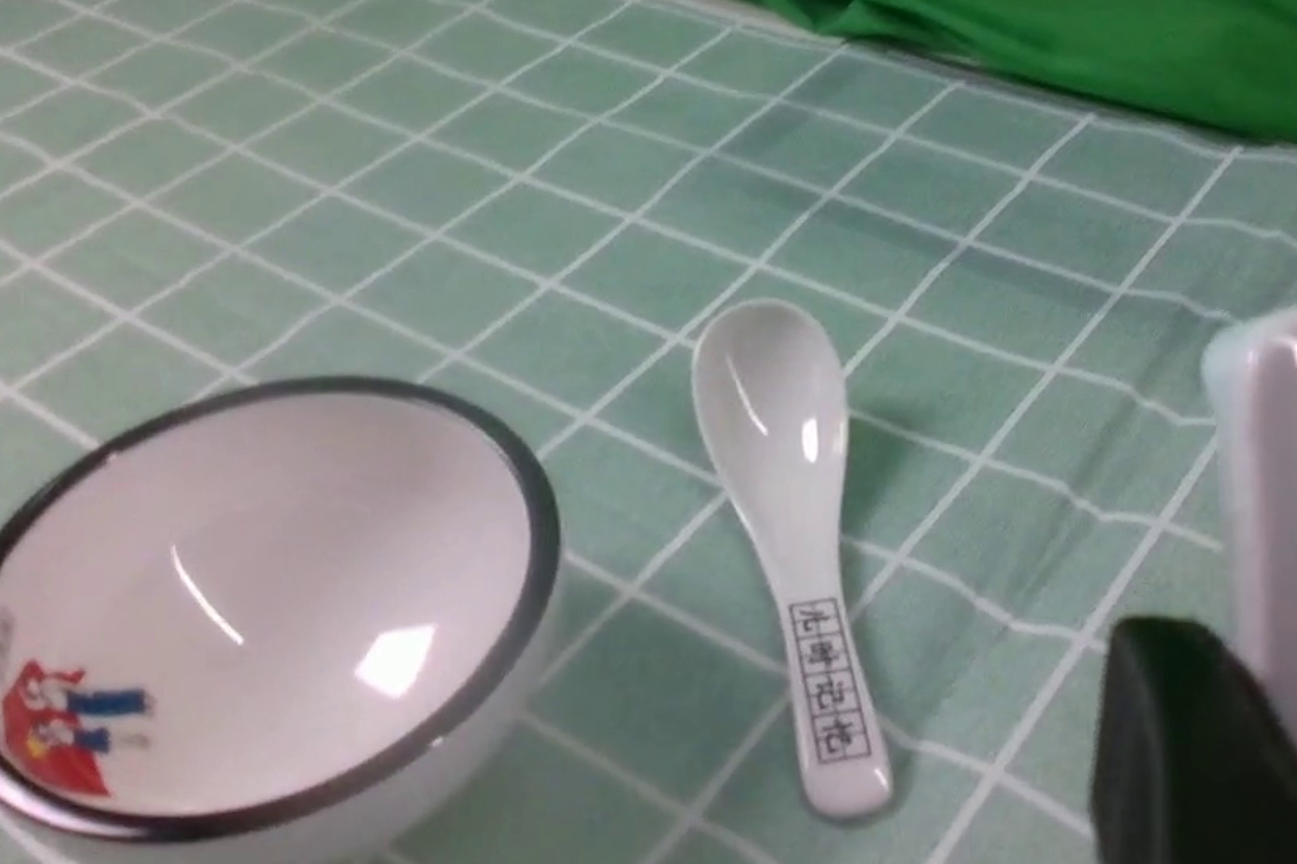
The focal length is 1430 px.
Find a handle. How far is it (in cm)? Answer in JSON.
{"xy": [844, 758], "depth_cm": 28.1}
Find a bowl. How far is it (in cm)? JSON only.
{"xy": [240, 651], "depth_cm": 28.9}
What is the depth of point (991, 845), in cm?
26.8
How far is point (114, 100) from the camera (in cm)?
51.8
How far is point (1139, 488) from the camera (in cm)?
33.3
